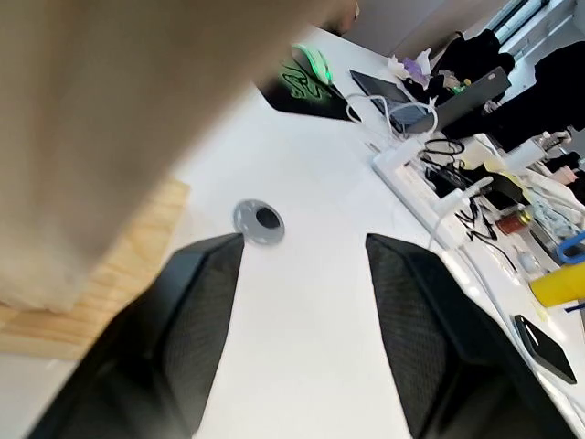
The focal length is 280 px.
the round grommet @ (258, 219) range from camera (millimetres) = 278
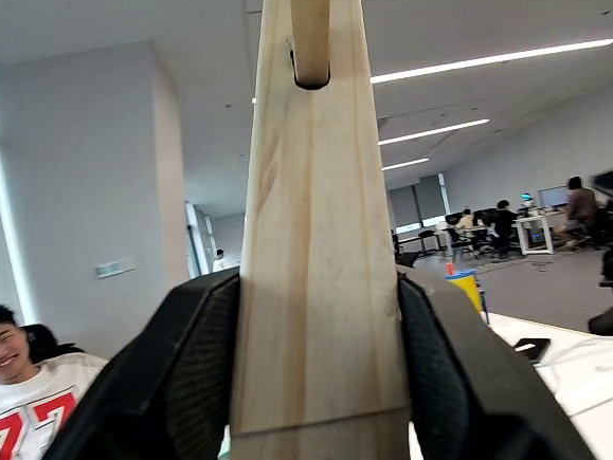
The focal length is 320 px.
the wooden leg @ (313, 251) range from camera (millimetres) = 84
